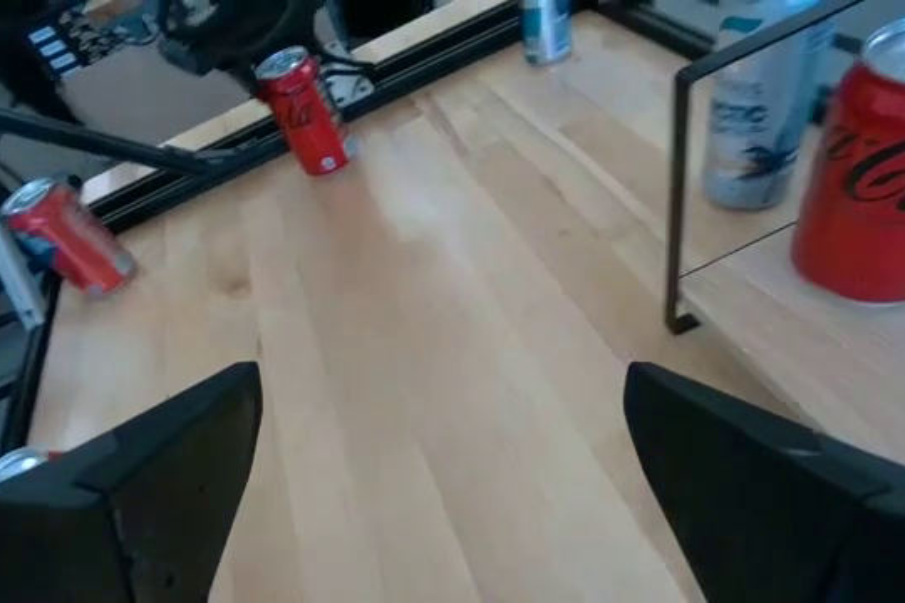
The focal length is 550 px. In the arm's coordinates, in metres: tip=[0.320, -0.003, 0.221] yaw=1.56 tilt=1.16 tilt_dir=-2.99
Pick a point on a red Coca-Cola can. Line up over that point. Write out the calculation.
Red Coca-Cola can: pixel (863, 226)
Spot straight below the gripper: below the image
Error right in the image ~ 0.170 m
Error up in the image ~ 0.140 m
Image right, in the arm's axes = (cos(yaw), sin(yaw)) = (cos(1.56), sin(1.56)) = (0.011, 1.000)
Image up, in the arm's axes = (-sin(yaw), cos(yaw)) = (-1.000, 0.011)
Move = error right * image right + error up * image up = 0.170 * (0.011, 1.000) + 0.140 * (-1.000, 0.011) = (-0.138, 0.172) m
Goal = tip + move = (0.320, -0.003) + (-0.138, 0.172) = (0.182, 0.169) m
Distance to move = sqrt((-0.138)**2 + 0.172**2) = 0.221 m
Lined up before the move (within 0.02 m)? 0.221 >= 0.02, so no
